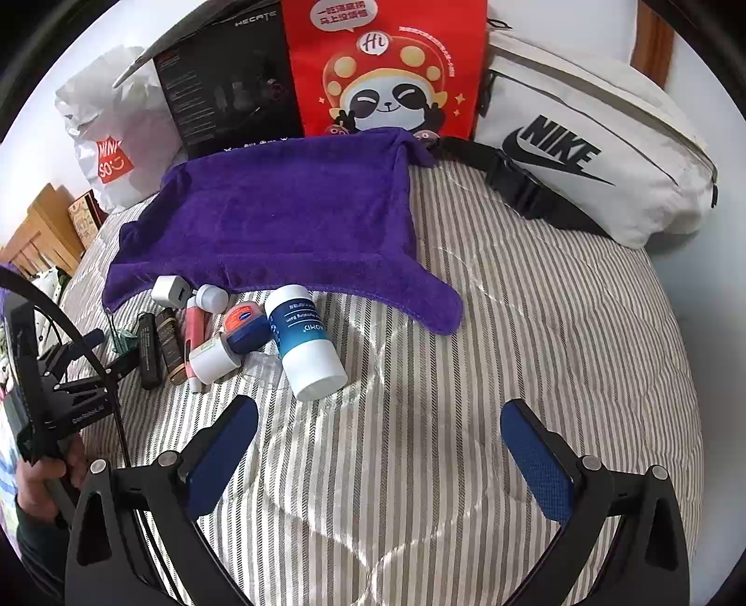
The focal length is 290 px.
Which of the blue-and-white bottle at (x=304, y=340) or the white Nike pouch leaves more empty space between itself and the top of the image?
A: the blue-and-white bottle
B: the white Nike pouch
A: the blue-and-white bottle
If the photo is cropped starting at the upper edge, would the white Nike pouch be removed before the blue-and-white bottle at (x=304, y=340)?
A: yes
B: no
A: yes
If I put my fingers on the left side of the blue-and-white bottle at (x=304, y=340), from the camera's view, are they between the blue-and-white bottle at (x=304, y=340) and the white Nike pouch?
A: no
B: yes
A: no
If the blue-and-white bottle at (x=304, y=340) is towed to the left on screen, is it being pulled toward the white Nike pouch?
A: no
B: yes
A: no
